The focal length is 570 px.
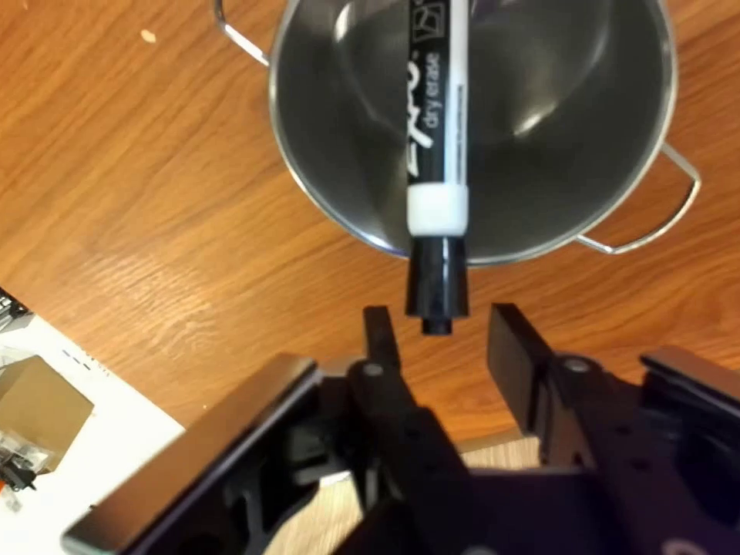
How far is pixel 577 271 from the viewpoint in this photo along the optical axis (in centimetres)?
24.3

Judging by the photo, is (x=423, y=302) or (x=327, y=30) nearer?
(x=423, y=302)

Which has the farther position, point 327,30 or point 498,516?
point 327,30

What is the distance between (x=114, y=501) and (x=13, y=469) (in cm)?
135.8

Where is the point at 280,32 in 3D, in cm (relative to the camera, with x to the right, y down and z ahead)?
(-2.4, -6.5, 14.9)

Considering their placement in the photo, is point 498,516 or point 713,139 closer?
point 498,516

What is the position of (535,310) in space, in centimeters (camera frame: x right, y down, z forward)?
(7.5, 1.5, 26.1)

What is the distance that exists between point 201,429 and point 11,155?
0.220 m

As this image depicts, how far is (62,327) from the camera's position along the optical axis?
0.332 metres

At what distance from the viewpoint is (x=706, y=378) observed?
0.401 ft

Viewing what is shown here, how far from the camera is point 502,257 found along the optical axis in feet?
0.521

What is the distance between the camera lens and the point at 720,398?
0.375 feet

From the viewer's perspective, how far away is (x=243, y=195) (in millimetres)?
248

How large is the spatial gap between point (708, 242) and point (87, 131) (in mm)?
257

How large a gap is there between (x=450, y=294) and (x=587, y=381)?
40 mm

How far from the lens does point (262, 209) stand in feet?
0.824

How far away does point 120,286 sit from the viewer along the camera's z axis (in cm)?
30.0

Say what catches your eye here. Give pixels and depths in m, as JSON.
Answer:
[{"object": "marker", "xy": [438, 124], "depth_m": 0.142}]
